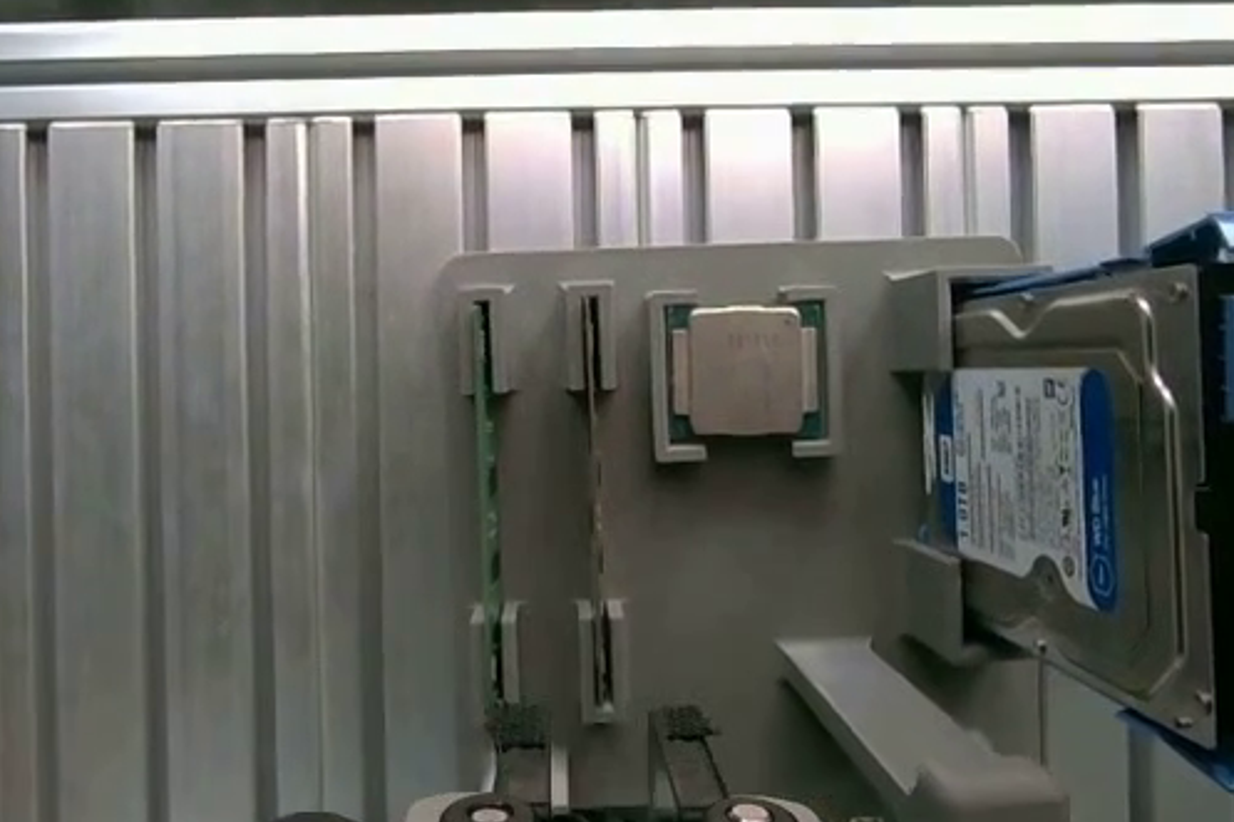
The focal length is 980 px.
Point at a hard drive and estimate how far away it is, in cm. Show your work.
Location: (1113, 428)
Edges: (1123, 266), (1123, 704)
Size in pixels = 704 - 266 = 438 px
Real size ≈ 10.2 cm
Distance from the camera = focal length × real size / size in pixels = 980 × 10.2 / 438 = 22.8 cm
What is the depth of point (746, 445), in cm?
34.6
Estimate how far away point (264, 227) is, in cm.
35.7
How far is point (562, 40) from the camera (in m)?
0.355
